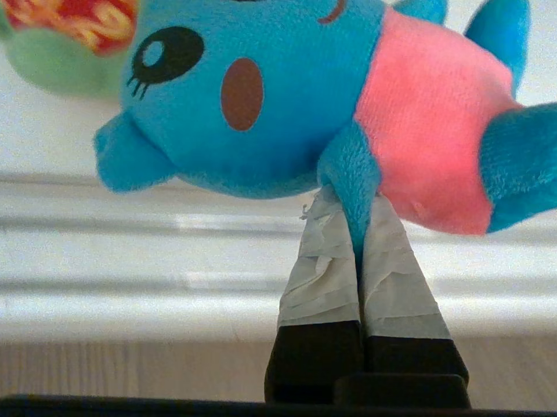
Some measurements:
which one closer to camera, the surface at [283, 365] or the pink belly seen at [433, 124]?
the surface at [283, 365]

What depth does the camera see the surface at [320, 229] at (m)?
about 0.105 metres

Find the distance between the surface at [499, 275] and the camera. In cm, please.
about 31.0 centimetres

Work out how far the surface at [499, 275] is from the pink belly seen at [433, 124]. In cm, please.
about 25.8 centimetres

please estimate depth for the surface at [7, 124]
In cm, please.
about 29.0 centimetres

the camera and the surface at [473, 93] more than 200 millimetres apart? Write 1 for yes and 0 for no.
0

